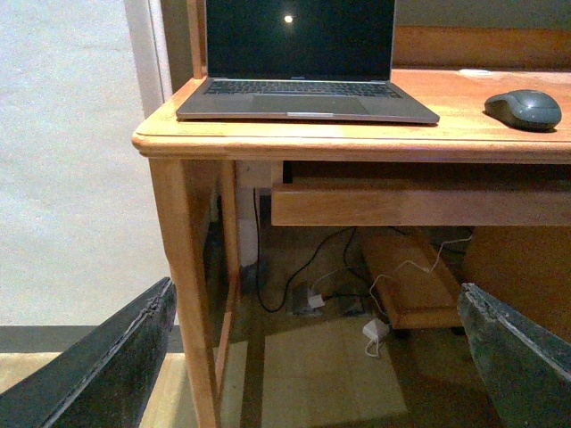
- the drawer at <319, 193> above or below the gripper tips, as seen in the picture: above
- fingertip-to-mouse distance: 42cm
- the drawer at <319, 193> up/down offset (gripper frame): 10cm down
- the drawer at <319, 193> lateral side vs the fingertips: right
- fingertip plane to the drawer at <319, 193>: 27cm
